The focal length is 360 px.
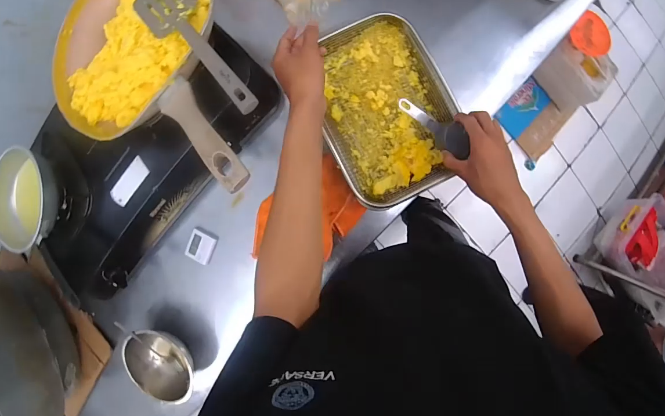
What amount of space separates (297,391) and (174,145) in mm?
451

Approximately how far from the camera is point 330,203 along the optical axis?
602 mm

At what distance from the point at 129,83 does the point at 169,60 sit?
0.236 ft

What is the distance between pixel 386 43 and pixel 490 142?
0.884 feet

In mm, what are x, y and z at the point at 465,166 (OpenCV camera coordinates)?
(181, -57, 461)

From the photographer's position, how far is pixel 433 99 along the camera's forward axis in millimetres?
578

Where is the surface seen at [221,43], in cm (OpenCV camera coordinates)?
(-19.7, -28.7, 55.5)

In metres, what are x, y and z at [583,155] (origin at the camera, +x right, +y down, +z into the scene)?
(1.201, -0.256, 1.385)

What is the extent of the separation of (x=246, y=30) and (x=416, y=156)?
1.402 ft

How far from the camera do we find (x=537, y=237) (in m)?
0.391

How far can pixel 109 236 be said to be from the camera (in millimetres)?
581

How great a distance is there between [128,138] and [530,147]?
149.9cm

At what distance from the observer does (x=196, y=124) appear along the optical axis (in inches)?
15.11

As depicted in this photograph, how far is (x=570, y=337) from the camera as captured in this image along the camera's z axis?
33.7cm

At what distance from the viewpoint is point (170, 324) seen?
2.272ft

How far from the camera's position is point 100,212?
1.906ft

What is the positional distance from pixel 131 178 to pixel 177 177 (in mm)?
89

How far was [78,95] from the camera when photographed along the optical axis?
456mm
